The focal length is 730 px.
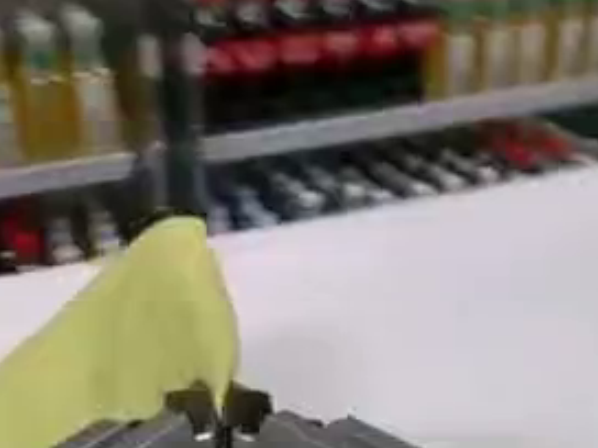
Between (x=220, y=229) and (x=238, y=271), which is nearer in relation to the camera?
(x=238, y=271)

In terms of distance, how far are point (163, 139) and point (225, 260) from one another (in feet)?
1.510

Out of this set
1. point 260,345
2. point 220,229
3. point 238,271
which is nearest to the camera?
point 260,345

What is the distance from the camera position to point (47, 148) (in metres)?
1.045

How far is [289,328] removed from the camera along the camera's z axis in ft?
1.609

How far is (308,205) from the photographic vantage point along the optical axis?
4.097 ft

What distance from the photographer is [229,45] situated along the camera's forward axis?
112.2 centimetres

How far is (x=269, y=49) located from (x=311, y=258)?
642 mm

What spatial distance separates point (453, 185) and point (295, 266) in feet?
2.797

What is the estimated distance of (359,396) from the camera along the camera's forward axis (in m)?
0.423

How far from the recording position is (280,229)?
0.644 metres

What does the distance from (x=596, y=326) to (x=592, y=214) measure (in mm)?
206

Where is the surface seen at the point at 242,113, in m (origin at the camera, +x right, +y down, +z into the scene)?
(-0.094, -0.179, 1.174)

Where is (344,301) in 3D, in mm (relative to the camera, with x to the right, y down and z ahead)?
(29, 55, 525)

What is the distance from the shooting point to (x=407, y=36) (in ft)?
4.078

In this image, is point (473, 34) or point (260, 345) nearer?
point (260, 345)

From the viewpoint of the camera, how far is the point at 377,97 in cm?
127.4

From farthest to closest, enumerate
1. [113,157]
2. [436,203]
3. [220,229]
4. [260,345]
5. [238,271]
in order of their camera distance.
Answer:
[220,229] → [113,157] → [436,203] → [238,271] → [260,345]

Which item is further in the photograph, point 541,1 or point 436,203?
point 541,1

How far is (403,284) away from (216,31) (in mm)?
682

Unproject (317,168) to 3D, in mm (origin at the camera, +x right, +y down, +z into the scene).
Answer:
(29, -106, 1405)

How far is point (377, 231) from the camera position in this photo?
64.2 centimetres

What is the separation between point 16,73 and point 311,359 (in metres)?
0.760
